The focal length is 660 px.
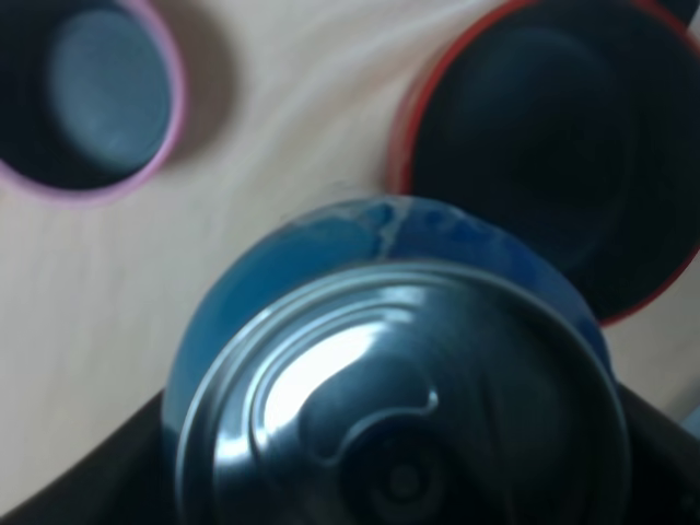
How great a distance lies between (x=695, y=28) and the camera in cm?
35.0

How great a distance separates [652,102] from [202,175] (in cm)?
22.6

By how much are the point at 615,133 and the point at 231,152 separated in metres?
0.20

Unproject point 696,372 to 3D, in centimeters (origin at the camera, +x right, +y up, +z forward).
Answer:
(20.2, -6.6, 39.0)

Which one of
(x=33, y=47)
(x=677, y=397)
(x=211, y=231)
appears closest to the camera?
(x=33, y=47)

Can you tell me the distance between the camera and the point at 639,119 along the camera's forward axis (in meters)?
0.34

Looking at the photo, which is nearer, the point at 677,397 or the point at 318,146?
the point at 318,146

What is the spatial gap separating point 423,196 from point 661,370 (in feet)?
0.58

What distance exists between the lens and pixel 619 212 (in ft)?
1.15

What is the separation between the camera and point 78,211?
0.33 meters

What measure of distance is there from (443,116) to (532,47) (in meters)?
0.06

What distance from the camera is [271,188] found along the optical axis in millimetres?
342

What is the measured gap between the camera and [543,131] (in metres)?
0.35

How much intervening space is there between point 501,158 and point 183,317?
7.33 inches

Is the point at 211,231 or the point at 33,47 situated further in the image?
the point at 211,231

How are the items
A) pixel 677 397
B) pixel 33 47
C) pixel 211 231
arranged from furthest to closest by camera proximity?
pixel 677 397, pixel 211 231, pixel 33 47

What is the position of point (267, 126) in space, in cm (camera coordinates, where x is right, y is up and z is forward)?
(-4.1, 6.7, 33.6)

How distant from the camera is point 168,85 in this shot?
1.060 feet

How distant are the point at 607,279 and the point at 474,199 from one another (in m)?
0.08

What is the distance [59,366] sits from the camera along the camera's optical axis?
1.139 ft

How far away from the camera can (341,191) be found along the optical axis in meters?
0.35

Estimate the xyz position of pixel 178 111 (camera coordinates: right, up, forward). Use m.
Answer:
(-0.070, 0.061, 0.275)

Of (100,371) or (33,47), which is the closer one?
(33,47)
